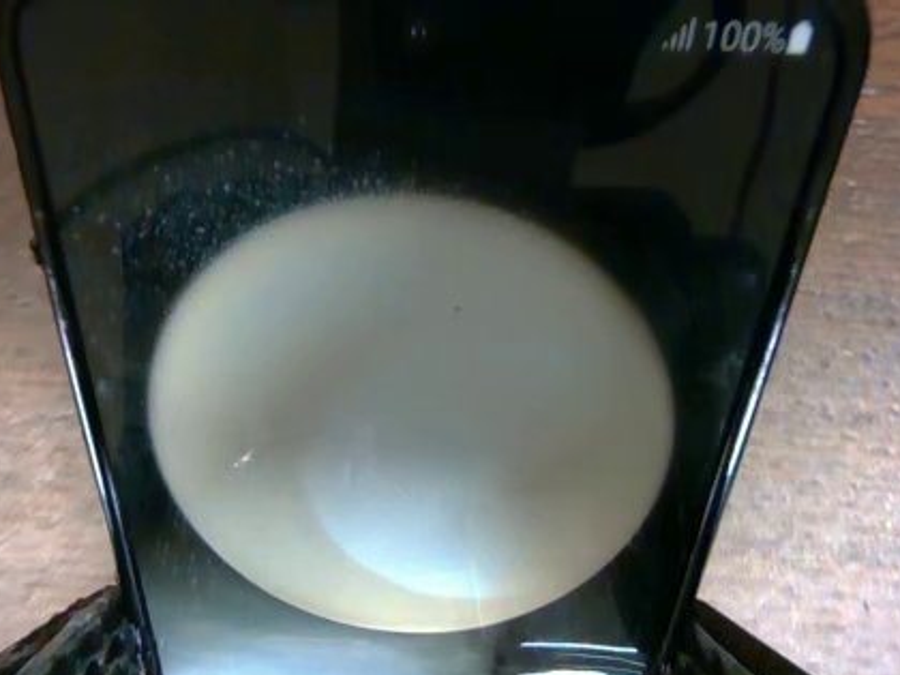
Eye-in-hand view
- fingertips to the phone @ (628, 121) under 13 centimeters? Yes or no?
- yes
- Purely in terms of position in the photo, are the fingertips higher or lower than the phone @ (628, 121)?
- lower
